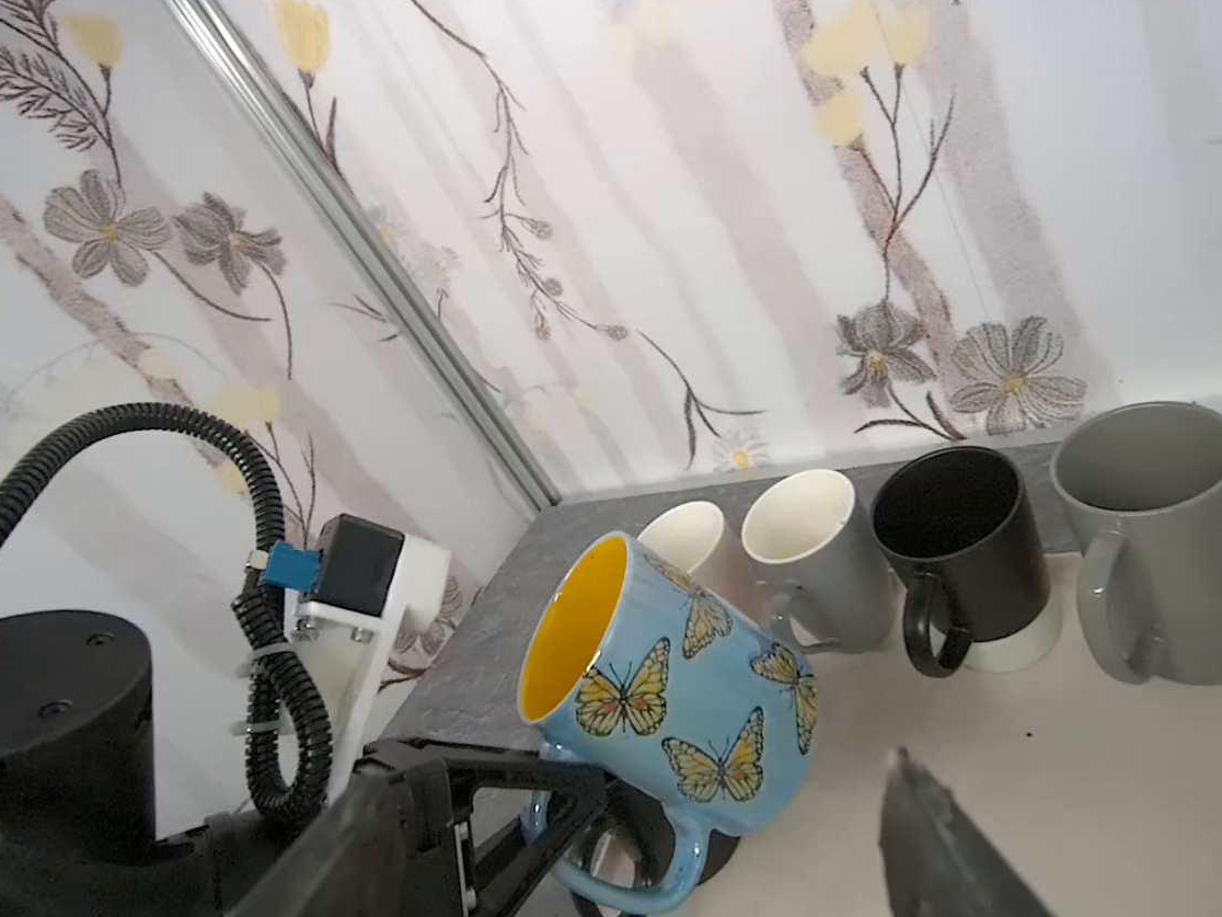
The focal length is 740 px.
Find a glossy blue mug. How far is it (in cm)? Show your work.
Position in the image: (676, 673)
Edges: (524, 658), (764, 824)
Span in the image = sqrt((764 - 524)**2 + (824 - 658)**2) = 292 px
Physical span ~ 12.3 cm
Distance from the camera = focal length * physical span / span in the image = 740 * 12.3 / 292 = 31.2 cm
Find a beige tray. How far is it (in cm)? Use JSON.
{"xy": [1152, 843], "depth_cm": 33.9}
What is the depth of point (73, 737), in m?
0.179
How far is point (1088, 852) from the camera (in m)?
0.350
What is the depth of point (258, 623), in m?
0.248
